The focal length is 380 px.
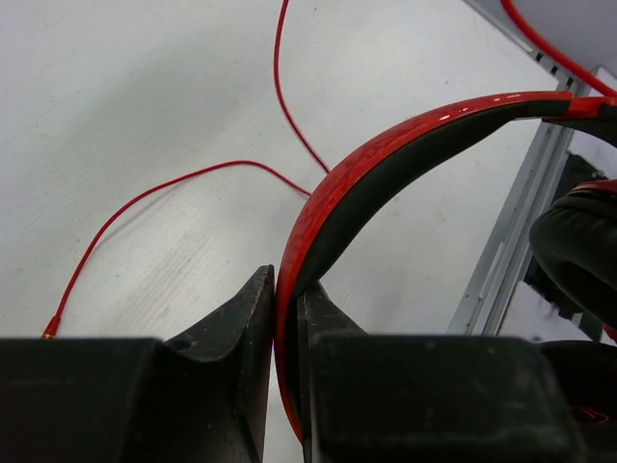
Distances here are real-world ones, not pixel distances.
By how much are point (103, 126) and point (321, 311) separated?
29.0 cm

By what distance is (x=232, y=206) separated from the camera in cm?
32.1

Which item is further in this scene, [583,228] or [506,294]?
[506,294]

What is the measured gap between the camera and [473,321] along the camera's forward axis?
36.0 centimetres

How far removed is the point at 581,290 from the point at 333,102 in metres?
0.299

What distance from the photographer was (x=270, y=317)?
11.8 centimetres

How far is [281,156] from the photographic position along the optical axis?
35.0cm

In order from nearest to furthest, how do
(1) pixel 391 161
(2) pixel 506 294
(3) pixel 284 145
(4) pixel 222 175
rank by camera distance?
(1) pixel 391 161, (4) pixel 222 175, (3) pixel 284 145, (2) pixel 506 294

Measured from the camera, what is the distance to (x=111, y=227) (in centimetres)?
28.7

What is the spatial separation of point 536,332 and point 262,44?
401 millimetres

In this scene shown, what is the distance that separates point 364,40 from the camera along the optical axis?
1.407 ft

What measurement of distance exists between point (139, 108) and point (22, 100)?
85mm

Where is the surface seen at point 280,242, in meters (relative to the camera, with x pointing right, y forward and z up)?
(-0.018, 0.324, -0.006)

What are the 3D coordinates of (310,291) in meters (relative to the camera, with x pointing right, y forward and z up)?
(0.003, 0.113, -0.017)

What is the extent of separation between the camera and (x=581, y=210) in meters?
0.134

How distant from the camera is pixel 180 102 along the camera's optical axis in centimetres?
33.5

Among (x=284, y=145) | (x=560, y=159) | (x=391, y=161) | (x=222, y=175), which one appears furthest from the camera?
(x=560, y=159)

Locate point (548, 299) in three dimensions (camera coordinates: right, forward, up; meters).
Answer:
(0.258, 0.392, -0.067)

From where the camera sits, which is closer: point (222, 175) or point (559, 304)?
point (222, 175)

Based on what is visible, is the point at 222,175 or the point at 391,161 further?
the point at 222,175

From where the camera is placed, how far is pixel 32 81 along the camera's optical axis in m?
0.301

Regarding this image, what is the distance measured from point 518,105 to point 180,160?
0.268 m

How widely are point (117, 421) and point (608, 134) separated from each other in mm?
153
